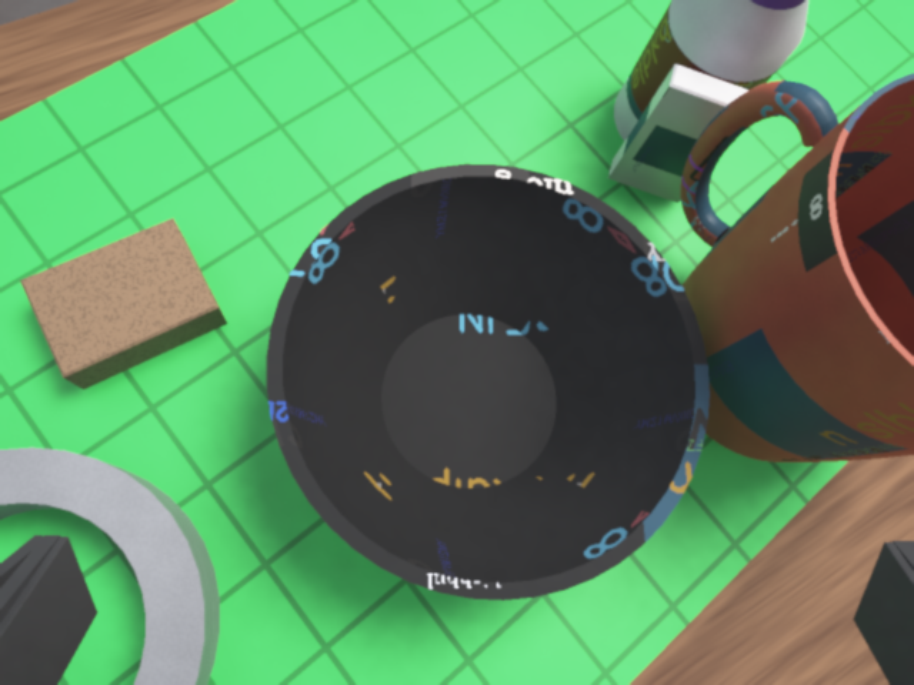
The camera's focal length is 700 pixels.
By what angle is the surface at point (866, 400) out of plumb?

About 1°.

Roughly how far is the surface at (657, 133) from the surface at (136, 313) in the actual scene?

About 191 millimeters.

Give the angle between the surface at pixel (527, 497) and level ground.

About 54°.

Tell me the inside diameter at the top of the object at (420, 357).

About 121 millimeters.

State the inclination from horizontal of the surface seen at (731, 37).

About 63°.

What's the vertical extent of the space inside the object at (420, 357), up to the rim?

About 50 millimeters.

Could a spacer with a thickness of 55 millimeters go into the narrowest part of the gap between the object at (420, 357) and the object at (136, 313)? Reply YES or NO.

NO.

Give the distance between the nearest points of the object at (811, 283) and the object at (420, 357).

About 7 millimeters.

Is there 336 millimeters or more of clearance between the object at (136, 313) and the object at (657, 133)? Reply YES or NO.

NO.

